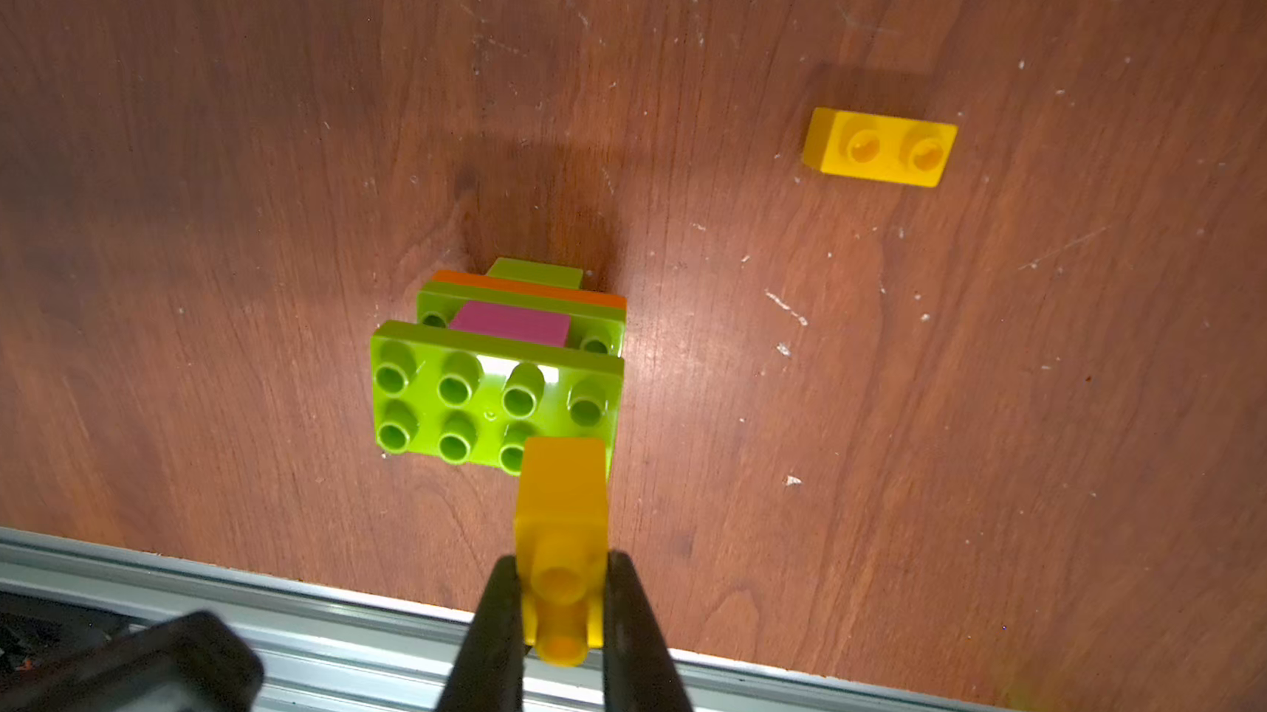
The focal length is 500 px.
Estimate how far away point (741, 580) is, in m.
0.226
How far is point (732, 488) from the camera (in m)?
0.209
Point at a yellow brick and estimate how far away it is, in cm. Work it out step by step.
Pixel: (564, 504)
Endpoints: (515, 551), (608, 551)
Size in the image = 608 - 515 = 93 px
True size ≈ 1.6 cm
Depth = focal length × true size / size in the image = 500 × 1.6 / 93 = 8.6 cm
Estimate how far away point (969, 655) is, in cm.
22.6
